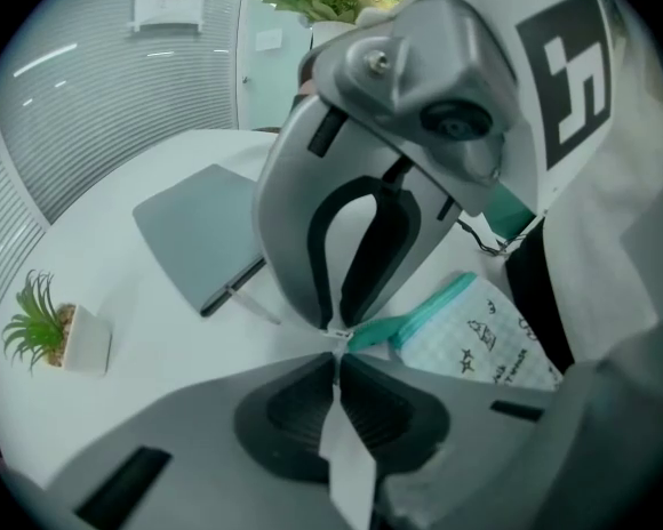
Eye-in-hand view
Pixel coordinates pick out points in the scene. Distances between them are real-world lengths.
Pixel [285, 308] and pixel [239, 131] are 0.588 m apart.
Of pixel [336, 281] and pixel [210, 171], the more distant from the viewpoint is pixel [210, 171].
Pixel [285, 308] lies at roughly 0.124 m from the camera.
